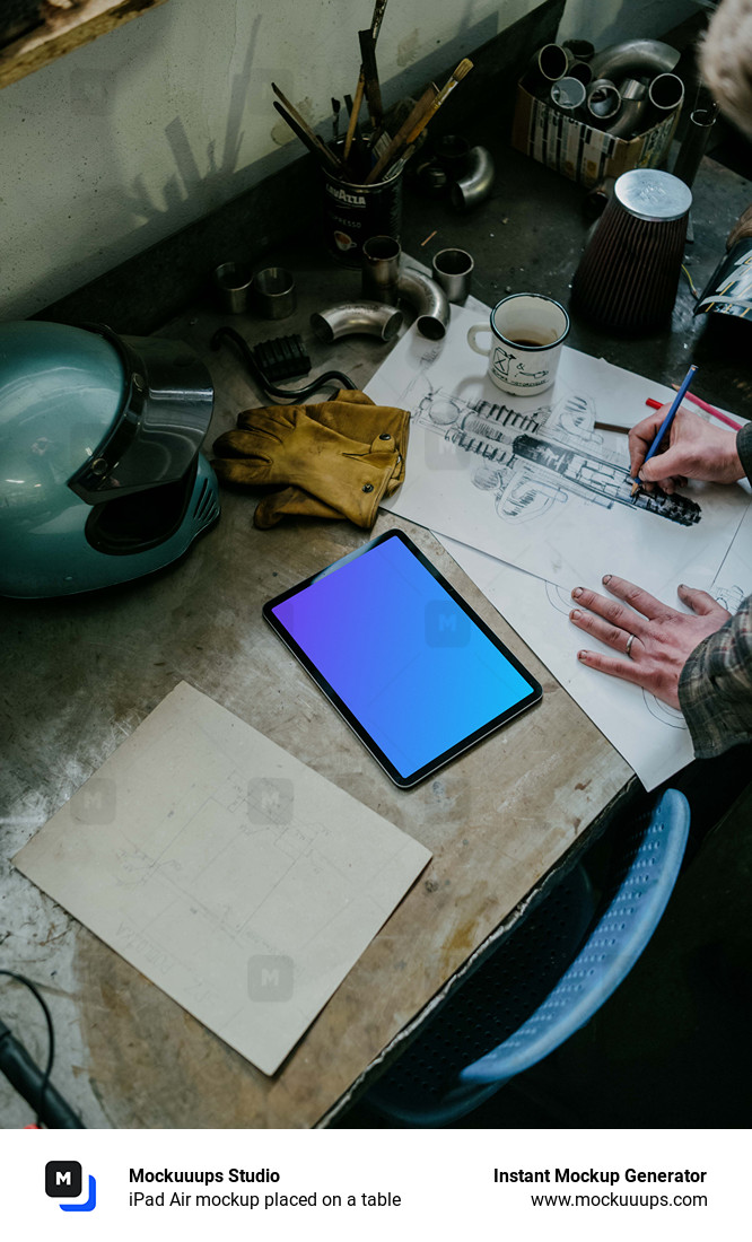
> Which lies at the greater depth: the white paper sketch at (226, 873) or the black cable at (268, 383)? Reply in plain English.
the black cable
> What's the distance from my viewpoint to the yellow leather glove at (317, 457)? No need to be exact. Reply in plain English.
Maybe 4 feet.
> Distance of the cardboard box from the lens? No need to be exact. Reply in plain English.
Maybe 5 feet.
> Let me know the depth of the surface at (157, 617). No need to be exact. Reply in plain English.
It's about 4 feet away.
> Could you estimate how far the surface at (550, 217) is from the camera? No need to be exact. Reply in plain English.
5 feet.
